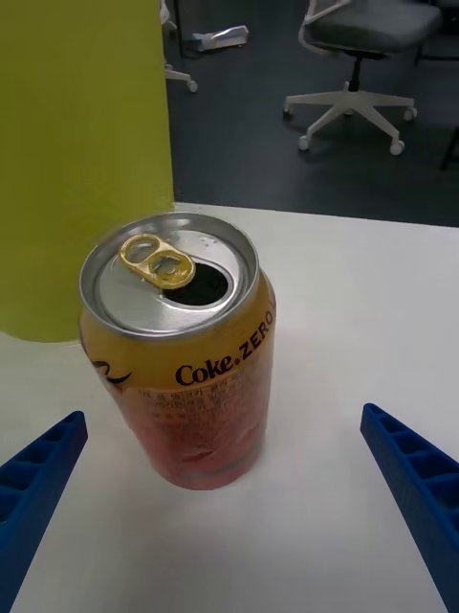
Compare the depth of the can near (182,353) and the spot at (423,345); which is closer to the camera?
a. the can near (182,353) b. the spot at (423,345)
a. the can near (182,353)
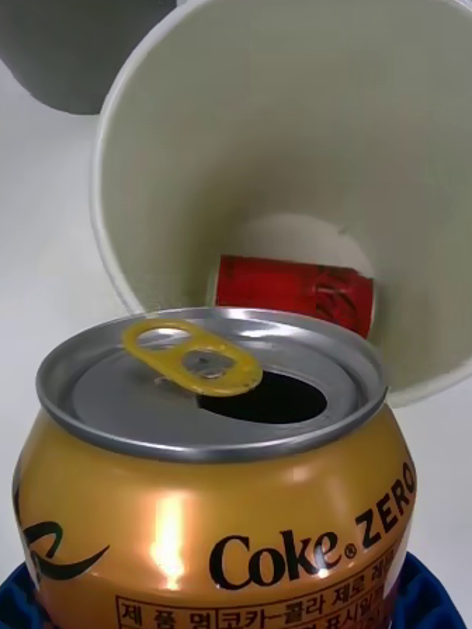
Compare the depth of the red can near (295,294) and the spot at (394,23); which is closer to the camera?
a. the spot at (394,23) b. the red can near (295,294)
a. the spot at (394,23)
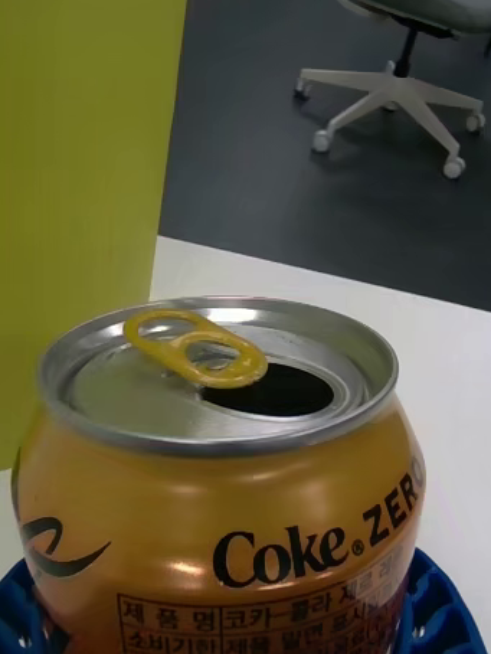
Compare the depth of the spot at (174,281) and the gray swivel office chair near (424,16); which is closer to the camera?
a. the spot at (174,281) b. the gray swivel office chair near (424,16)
a. the spot at (174,281)
